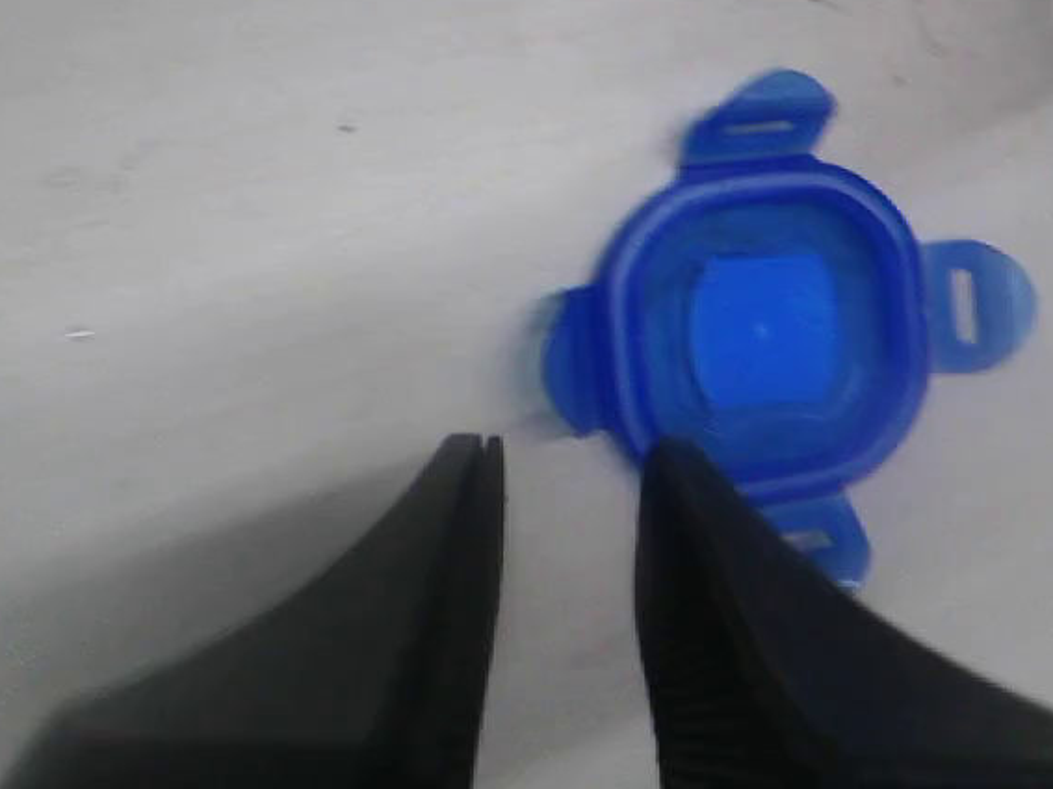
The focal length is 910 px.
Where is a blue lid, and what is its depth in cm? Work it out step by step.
Location: (767, 320)
Edge pixels: (641, 206), (899, 440)
Apparent size = √((899 - 641)² + (440 - 206)²) = 348 px
True size ≈ 8.1 cm
Distance from the camera = focal length × true size / apparent size = 910 × 8.1 / 348 = 21.2 cm
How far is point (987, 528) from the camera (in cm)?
23.2
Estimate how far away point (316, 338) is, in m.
0.20
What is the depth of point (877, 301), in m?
0.22
